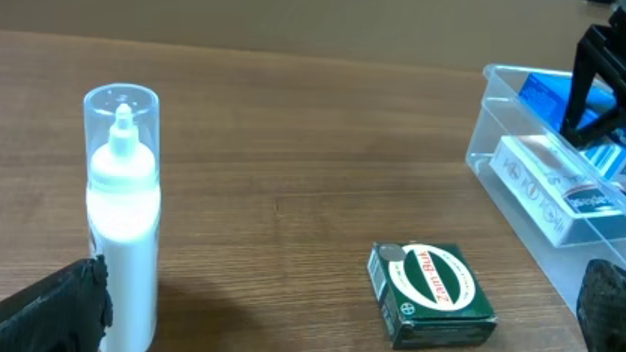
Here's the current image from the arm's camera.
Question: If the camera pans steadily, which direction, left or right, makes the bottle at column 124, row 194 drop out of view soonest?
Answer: right

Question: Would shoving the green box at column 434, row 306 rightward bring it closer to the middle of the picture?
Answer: no

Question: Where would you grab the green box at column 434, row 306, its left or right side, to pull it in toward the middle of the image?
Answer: left

